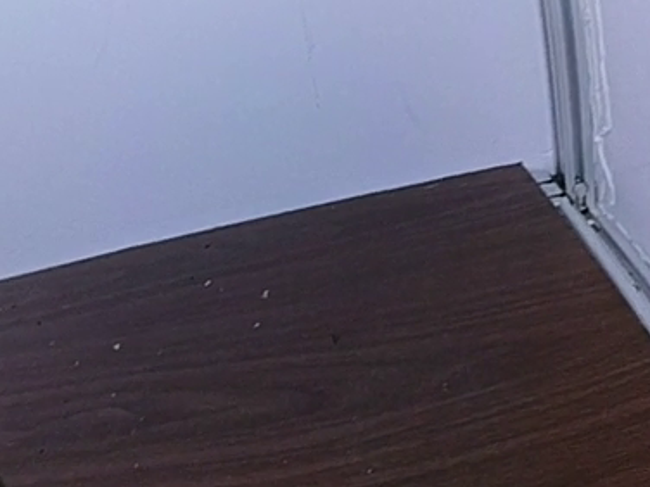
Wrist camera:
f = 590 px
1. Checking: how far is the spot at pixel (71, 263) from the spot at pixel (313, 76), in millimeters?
About 297 mm.
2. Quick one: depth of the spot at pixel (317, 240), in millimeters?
About 458 mm.
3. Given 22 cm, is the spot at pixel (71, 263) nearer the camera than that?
No.
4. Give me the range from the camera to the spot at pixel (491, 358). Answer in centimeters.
About 29.2 cm.
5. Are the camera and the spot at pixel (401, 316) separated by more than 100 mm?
Yes.
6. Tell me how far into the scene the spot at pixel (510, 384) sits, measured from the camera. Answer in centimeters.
About 27.3 cm.
